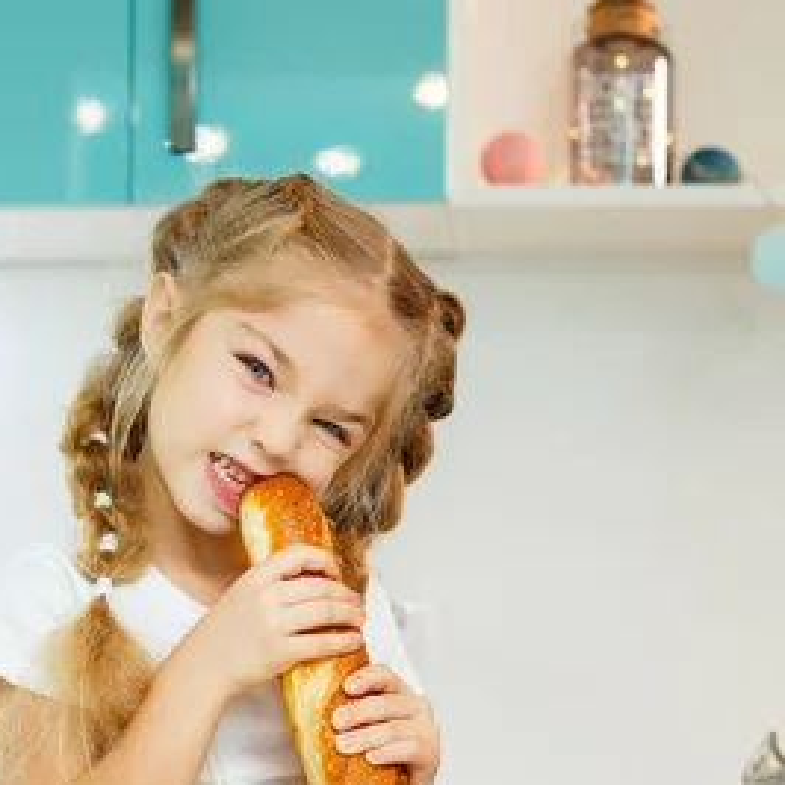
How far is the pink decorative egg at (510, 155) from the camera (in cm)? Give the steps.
Edge pixels: (479, 159), (543, 159)
Actual size ≈ 6.6 cm
Size in pixels = 543 - 479 = 64 px
Focal length ≈ 2050 px
Depth = focal length · actual size / size in pixels = 2050 · 6.6 / 64 = 211.4 cm
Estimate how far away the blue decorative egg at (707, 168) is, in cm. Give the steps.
Edge pixels: (679, 171), (742, 172)
Actual size ≈ 6.4 cm
Size in pixels = √((742 - 679)² + (172 - 171)²) = 63 px
Depth = focal length · actual size / size in pixels = 2050 · 6.4 / 63 = 208.3 cm
